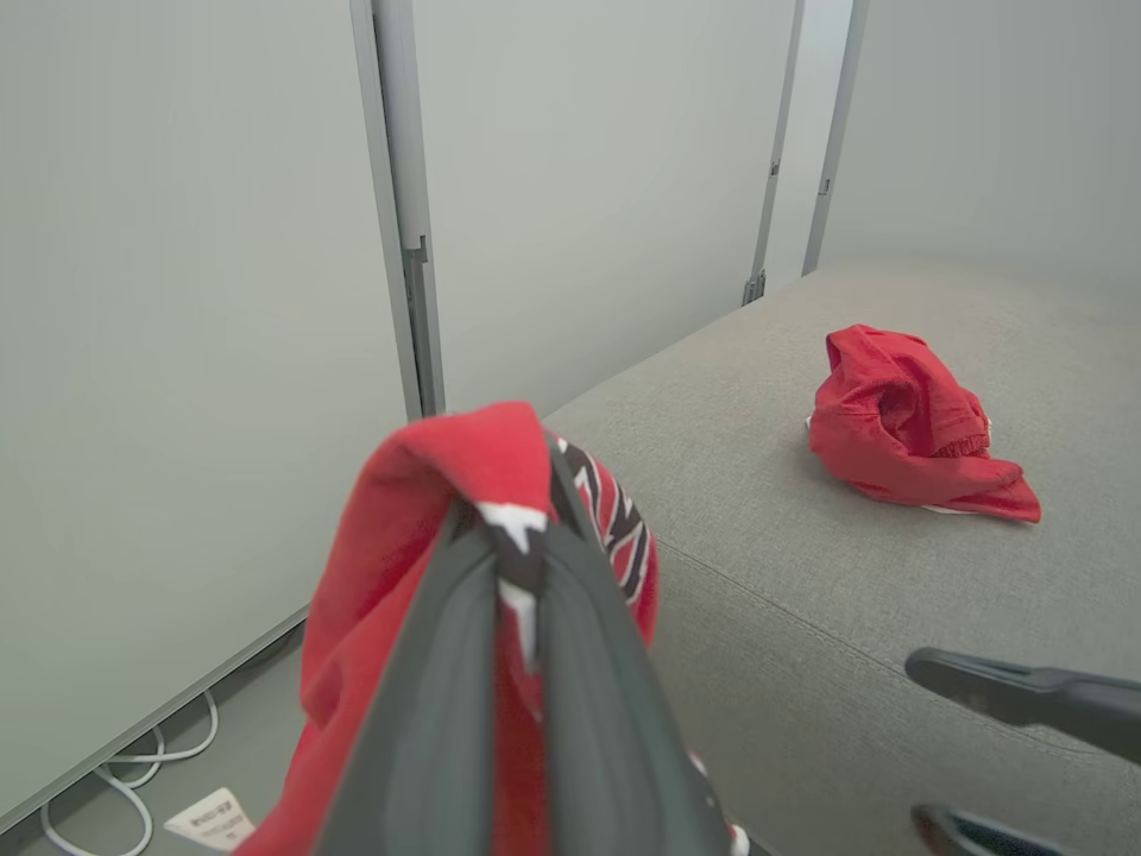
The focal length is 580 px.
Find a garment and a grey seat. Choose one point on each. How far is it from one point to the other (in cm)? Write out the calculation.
Garment: pixel (896, 423), depth ≈ 42.7 cm
Grey seat: pixel (823, 578), depth ≈ 41.2 cm
Difference across the image ≈ 12.7 cm
Depth difference = 42.7 - 41.2 = 1.5 cm
Straight-line distance = √(difference across the image² + depth difference²) = √(12.7² + 1.5²) = 12.8 cm
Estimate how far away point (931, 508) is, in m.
0.444
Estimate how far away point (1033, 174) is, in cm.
105.0
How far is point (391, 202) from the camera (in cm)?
68.4
